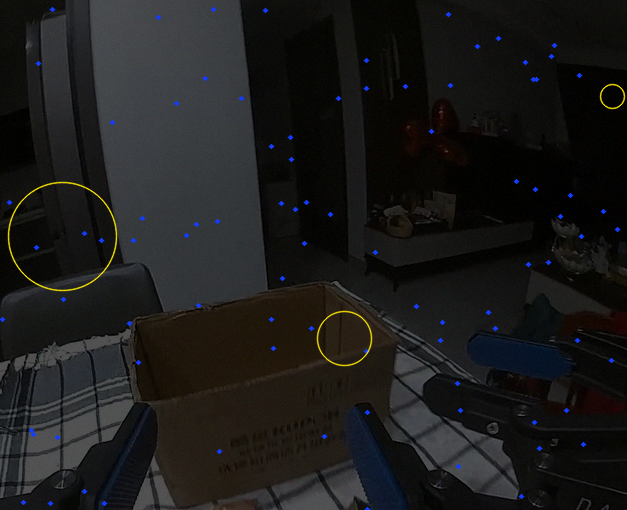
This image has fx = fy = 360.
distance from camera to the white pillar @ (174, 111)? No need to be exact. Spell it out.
Four feet.
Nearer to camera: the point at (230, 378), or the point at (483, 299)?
The point at (230, 378).
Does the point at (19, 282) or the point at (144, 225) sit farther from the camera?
The point at (19, 282).
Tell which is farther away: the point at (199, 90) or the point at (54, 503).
The point at (199, 90).
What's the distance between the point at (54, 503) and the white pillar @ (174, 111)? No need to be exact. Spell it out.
Five feet.
